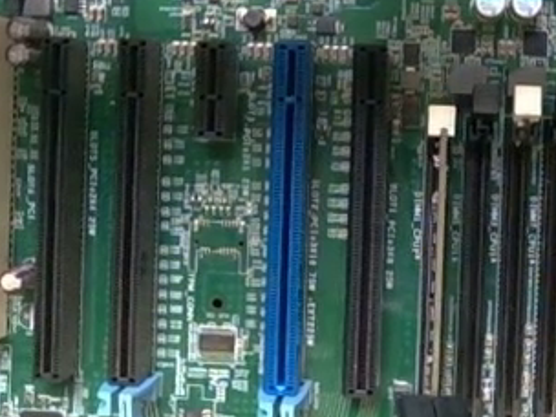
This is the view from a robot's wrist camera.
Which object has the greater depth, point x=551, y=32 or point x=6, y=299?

Point x=6, y=299

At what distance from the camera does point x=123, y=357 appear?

19.7 cm

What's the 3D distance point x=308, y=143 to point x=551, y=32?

7.1 cm

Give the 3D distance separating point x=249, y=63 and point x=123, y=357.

8.4 cm

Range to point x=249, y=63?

19.4 cm

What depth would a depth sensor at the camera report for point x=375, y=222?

18.3 cm

